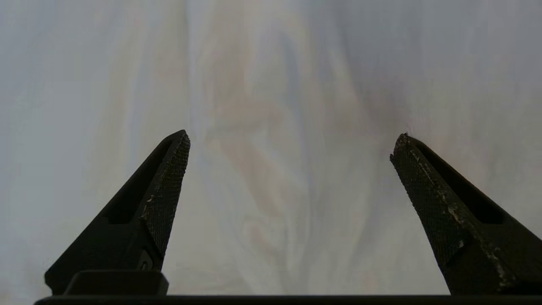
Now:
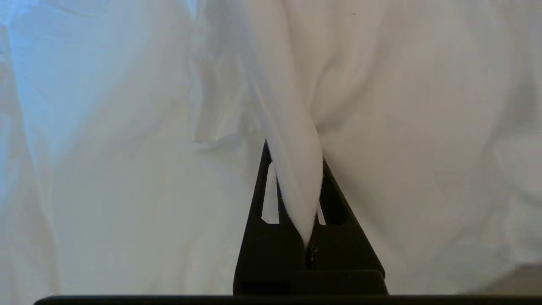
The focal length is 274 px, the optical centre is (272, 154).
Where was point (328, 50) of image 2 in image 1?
out of view
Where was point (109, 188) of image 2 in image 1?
[33, 92]
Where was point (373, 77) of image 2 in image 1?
out of view
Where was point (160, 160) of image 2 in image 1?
[119, 53]
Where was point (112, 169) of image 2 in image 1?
[37, 60]
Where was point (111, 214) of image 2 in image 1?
[39, 134]
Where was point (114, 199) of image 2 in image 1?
[44, 110]
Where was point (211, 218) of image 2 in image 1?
[202, 159]
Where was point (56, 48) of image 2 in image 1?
out of view
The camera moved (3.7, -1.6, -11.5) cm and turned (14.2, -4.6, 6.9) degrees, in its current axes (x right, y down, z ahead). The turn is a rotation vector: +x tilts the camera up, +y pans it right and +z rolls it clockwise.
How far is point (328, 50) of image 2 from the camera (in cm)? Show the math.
Same point in image 1: out of view, so can't triangulate
Estimated depth ≈ 26.6 cm
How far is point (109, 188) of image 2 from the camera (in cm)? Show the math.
Same point in image 1: (33, 92)
Lens distortion: small
Corrected for the turn = (33, 92) rotated by (-14.2, 4.6, -6.9) degrees = (70, 188)
Parallax in x = 70 - 109 = -39 px
Pixels from centre = 70 - 272 = -202 px
Depth = (focal length * move right - pixels from centre * move ahead) / parallax = (274 * 3.7 - (-202) * (-11.5)) / (-39) = (1013.8 - 2323) / (-39) = -1309.2 / (-39) = 33.6 cm
